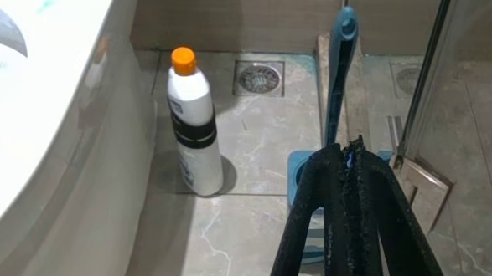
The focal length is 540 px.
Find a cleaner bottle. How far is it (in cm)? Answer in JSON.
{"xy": [193, 128], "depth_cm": 77.3}
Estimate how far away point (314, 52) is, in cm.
108.4
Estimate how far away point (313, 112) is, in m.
1.000
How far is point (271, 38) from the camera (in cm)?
108.6
